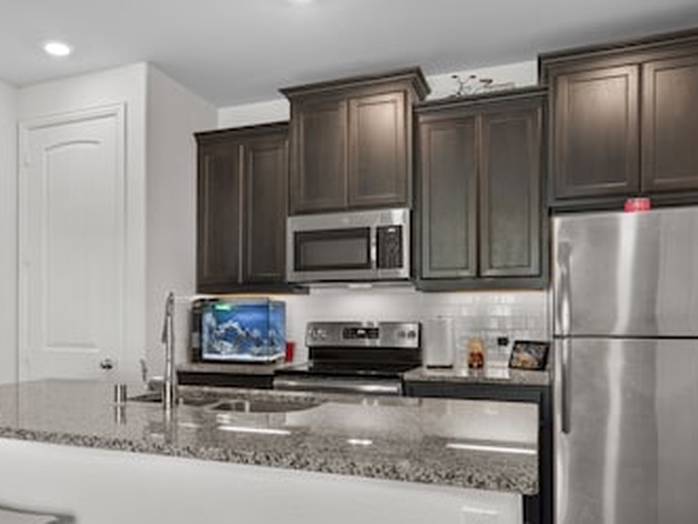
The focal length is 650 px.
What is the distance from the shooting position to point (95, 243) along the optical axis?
145 inches

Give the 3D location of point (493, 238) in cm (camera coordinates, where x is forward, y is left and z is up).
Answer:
(359, -74, 11)

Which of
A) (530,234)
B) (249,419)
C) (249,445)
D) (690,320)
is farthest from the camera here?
(530,234)

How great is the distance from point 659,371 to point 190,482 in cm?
211

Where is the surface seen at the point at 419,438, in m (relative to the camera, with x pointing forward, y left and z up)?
(1.58, -0.16, -0.43)

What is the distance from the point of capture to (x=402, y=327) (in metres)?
3.89

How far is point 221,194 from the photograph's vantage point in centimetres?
415

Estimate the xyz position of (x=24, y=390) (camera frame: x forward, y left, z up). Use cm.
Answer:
(226, 123, -48)

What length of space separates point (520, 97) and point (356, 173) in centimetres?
92

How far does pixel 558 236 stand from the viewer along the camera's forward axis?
3073 millimetres

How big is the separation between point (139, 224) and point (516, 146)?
2087 millimetres

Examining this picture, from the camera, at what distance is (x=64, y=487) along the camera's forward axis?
1801 mm

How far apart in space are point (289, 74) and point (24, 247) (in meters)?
1.96

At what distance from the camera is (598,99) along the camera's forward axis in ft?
11.1

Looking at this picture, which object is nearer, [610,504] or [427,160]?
[610,504]

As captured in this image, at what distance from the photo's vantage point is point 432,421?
182cm

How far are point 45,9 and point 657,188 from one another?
2980mm

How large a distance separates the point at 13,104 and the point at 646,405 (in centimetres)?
386

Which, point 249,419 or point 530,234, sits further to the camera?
point 530,234

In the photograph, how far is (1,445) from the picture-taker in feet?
6.11

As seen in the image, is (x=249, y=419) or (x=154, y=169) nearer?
(x=249, y=419)

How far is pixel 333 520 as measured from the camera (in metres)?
1.57

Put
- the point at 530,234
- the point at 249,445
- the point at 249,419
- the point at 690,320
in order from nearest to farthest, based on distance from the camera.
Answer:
the point at 249,445 → the point at 249,419 → the point at 690,320 → the point at 530,234
